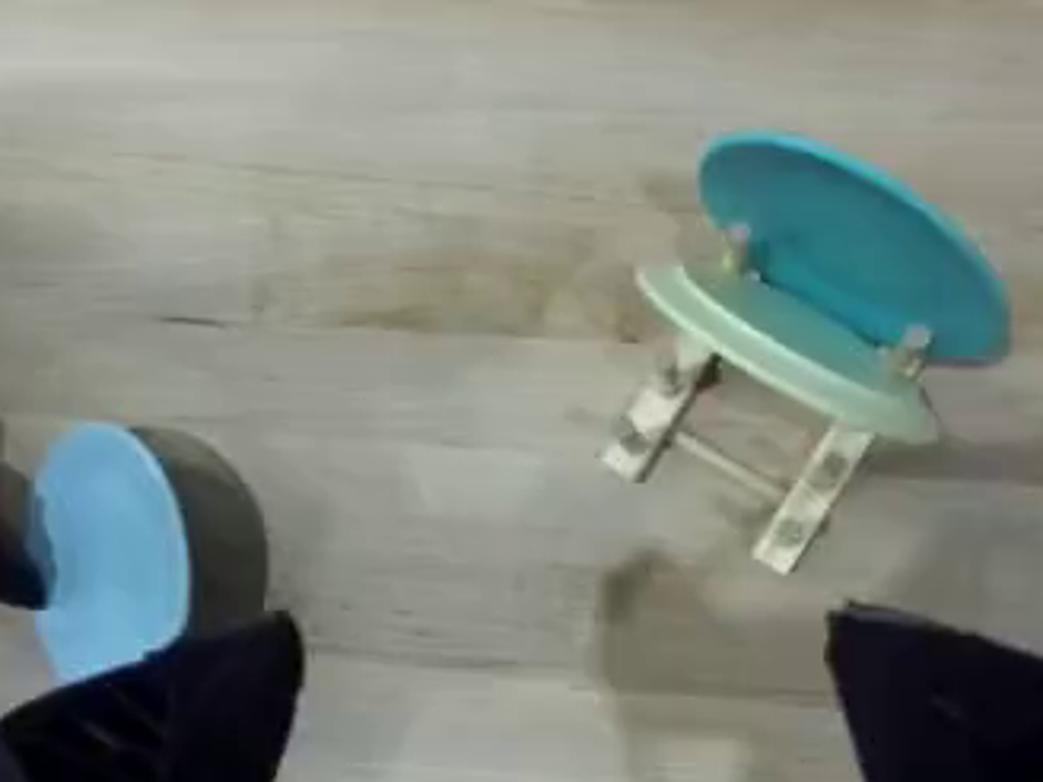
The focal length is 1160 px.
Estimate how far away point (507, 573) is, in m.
0.470
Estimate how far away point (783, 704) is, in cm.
45.3
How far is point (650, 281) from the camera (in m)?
0.368
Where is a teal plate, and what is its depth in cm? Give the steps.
Position in the image: (856, 249)
Endpoints: (703, 160), (1009, 331)
Apparent size = √((1009 - 703)² + (331 - 160)²) = 351 px
Physical size ≈ 11.1 cm
Distance from the camera = focal length · physical size / apparent size = 1160 · 11.1 / 351 = 36.7 cm
